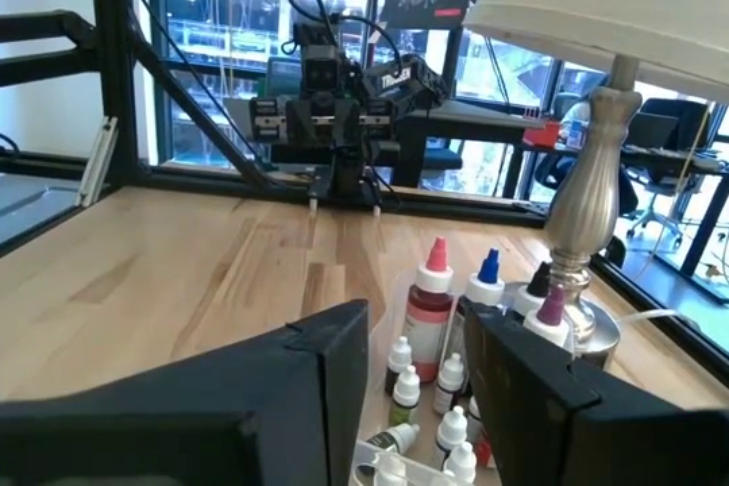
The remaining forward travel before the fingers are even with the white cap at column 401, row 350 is 163 mm.
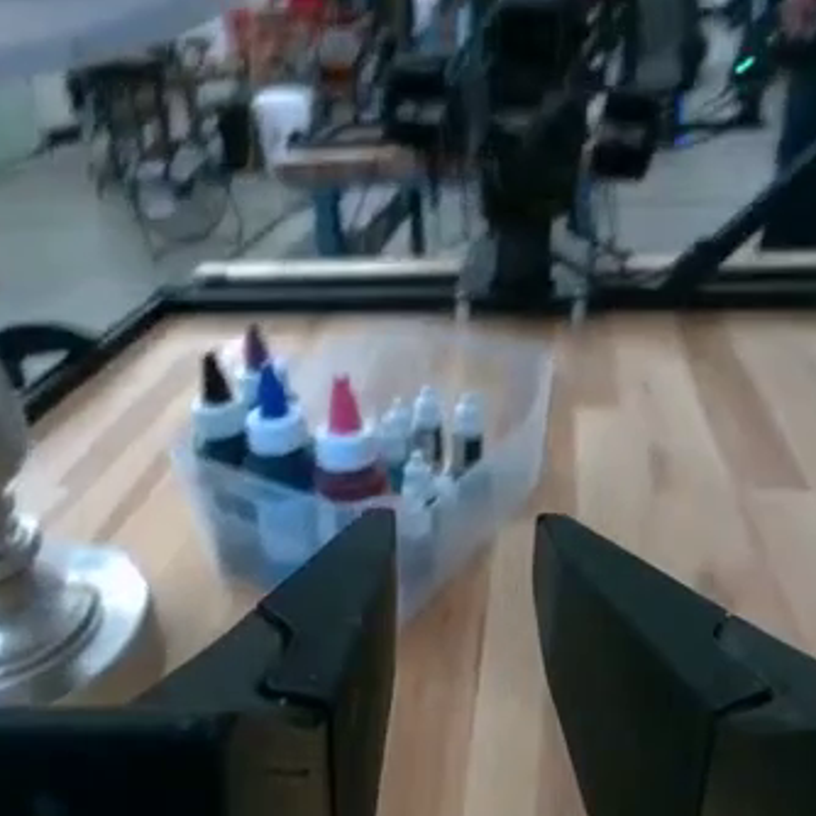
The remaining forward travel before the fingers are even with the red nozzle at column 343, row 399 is 242 mm.
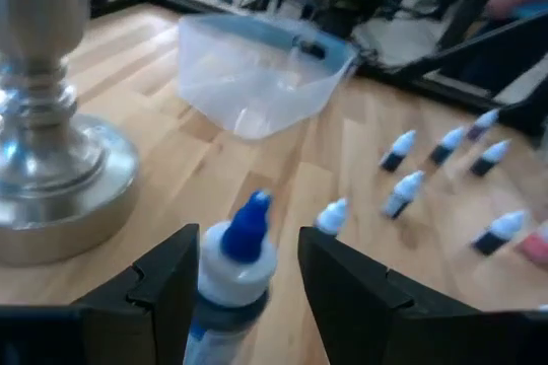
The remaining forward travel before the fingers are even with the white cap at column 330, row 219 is 116 mm.
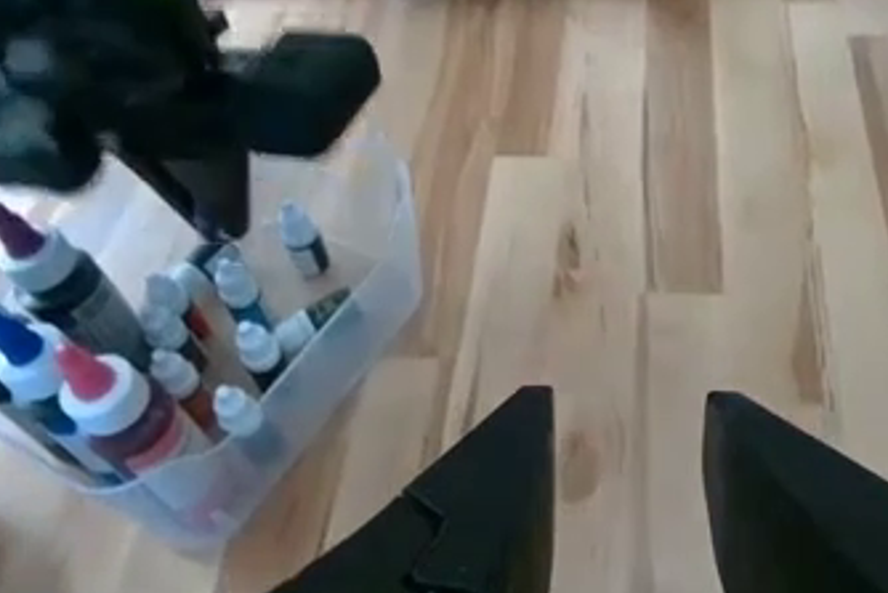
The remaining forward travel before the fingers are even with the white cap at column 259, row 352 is 275 mm.
